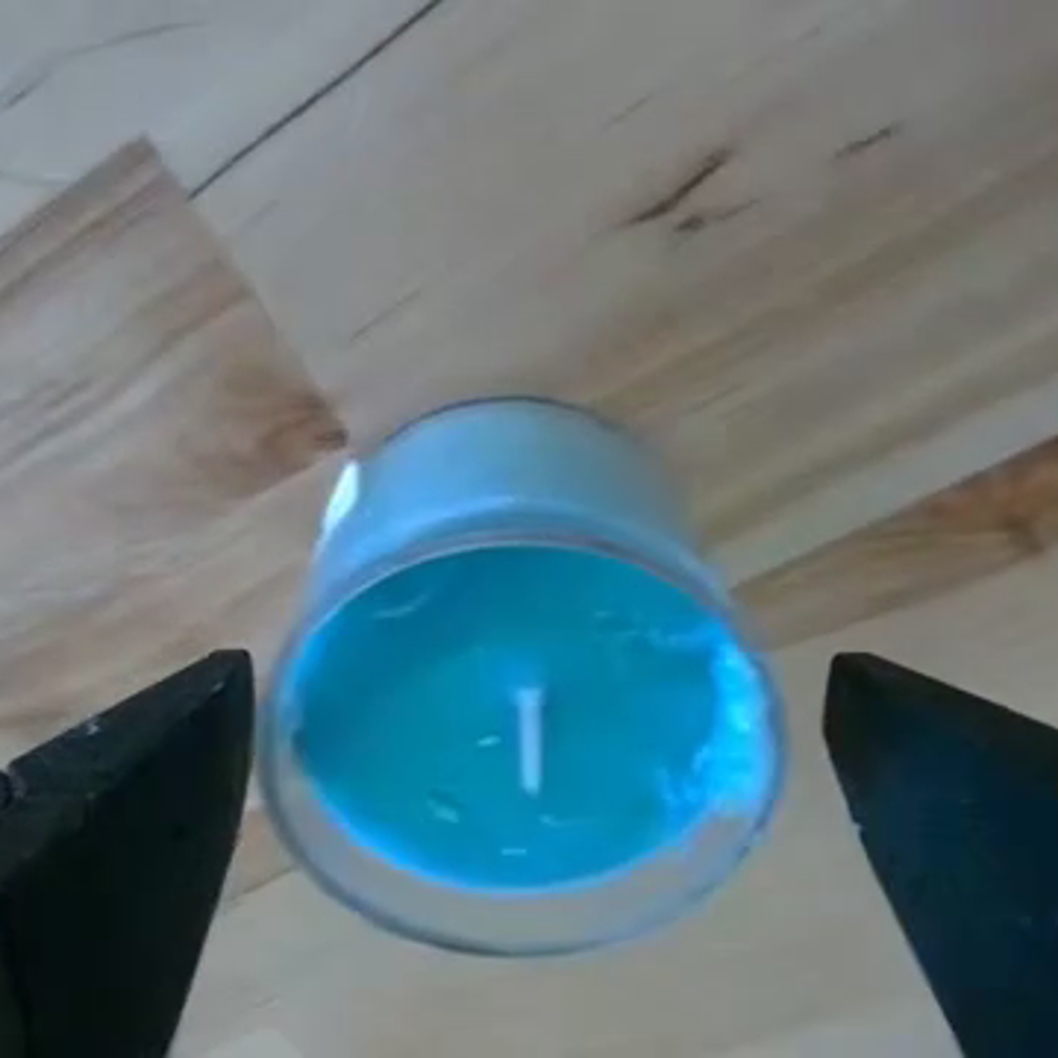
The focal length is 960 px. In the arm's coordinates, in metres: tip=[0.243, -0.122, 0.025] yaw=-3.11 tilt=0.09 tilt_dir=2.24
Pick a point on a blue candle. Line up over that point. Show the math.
Blue candle: pixel (524, 686)
Going straight down, the gripper lands at: (537, 702)
Error right in the image ≈ -0.004 m
Error up in the image ≈ 0.009 m
Image right, in the arm's axes = (cos(yaw), sin(yaw)) = (cos(-3.11), sin(-3.11)) = (-1.000, -0.032)
Image up, in the arm's axes = (-sin(yaw), cos(yaw)) = (0.032, -1.000)
Move = error right × image right + error up × image up = -0.004 × (-1.000, -0.032) + 0.009 × (0.032, -1.000) = (0.004, -0.009) m
Goal = tip + move = (0.243, -0.122) + (0.004, -0.009) = (0.247, -0.131) m
Length of the move = √(0.004² + (-0.009)²) = 0.010 m
Lined up before moving (within 0.02 m)? 0.010 < 0.02, so yes
